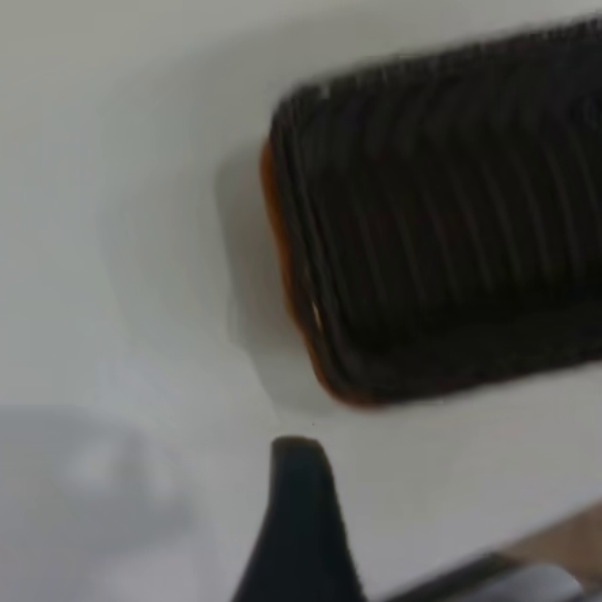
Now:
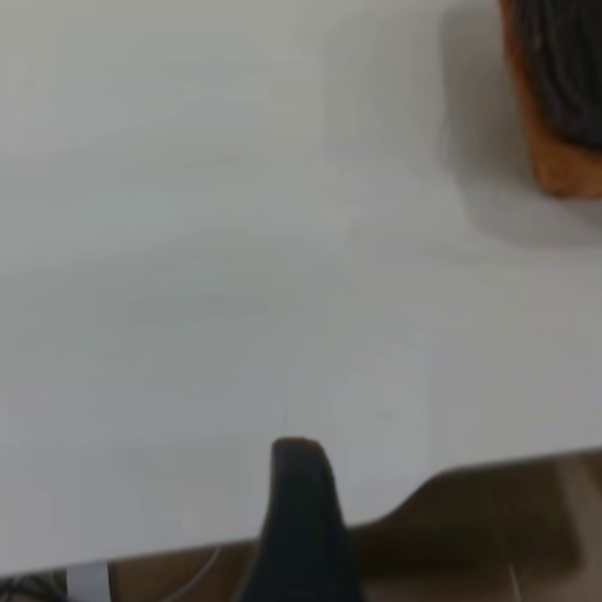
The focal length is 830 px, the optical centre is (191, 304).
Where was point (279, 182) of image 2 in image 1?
[85, 394]
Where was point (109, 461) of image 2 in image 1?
out of view
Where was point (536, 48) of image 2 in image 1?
[310, 301]
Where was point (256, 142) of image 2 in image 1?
[53, 353]
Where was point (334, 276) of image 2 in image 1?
[155, 485]
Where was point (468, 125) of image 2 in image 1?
[253, 298]
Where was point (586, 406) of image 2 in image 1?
[384, 561]
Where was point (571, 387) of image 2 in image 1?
[371, 546]
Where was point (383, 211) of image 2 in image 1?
[190, 406]
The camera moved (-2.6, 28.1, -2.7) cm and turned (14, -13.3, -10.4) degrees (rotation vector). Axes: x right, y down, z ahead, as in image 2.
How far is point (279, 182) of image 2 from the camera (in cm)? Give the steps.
Match in image 1: (85, 394)
Lens distortion: small
Without the rotation = (85, 394) rotated by (-14, 13.3, 10.4) degrees = (243, 604)
Parallax in y = 604 - 182 = 422 px
Pixels from centre = 604 - 304 = 300 px
Depth = (focal length * move down - pixels from centre * move ahead) / parallax = (830 * 28.1 - 300 * (-2.7)) / 422 = (23323 - (-810)) / 422 = 24133 / 422 = 57.2 cm
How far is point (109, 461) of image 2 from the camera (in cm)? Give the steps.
Match in image 1: out of view, so can't triangulate
Depth ~ 50.7 cm
